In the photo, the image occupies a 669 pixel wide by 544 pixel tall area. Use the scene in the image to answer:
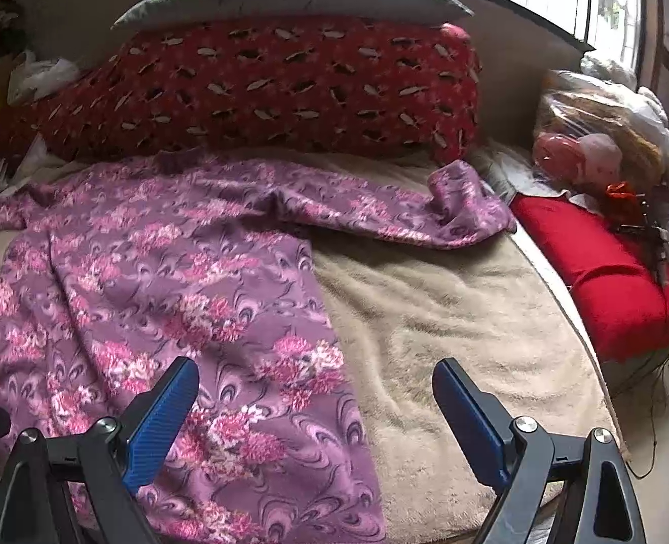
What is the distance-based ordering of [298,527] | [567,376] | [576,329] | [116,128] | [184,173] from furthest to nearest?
[116,128] > [184,173] > [576,329] > [567,376] > [298,527]

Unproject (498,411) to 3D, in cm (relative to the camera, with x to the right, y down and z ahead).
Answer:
(5.0, 4.1, 7.7)

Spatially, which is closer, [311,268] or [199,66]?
[311,268]

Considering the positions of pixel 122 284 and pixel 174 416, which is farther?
pixel 122 284

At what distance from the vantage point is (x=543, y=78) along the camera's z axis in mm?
668

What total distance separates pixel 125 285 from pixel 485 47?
974 millimetres

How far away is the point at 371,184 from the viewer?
450 mm

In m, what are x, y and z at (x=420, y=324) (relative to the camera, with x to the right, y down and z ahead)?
(0.079, 0.048, 0.275)

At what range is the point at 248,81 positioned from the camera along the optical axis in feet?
1.614

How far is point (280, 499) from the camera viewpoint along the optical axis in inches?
6.35

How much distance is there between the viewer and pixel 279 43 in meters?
0.452

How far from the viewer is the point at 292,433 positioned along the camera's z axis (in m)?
0.189

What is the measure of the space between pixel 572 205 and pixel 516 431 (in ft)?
2.530

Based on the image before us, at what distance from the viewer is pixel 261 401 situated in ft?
0.668

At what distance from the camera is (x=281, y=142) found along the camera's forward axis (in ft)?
1.887

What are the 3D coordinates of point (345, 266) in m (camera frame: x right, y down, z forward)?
(0.011, -0.005, 0.318)

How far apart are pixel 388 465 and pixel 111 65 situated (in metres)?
0.792

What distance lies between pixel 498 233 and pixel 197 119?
1.889 ft

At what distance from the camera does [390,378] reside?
23.4cm

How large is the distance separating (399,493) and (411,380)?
0.301 feet

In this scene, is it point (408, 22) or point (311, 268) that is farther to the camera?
point (408, 22)

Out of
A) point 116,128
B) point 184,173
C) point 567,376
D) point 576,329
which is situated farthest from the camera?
point 116,128

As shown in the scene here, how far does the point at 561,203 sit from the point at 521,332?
0.511 m
